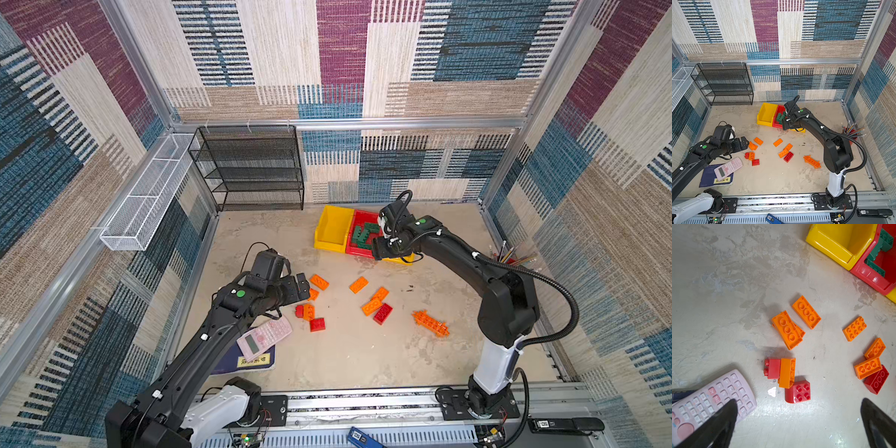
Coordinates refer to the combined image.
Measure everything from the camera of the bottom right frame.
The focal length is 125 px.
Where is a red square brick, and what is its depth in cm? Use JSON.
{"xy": [798, 393], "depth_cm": 24.2}
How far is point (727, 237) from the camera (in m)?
0.233
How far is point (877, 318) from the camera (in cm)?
35.2
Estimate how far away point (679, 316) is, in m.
0.202
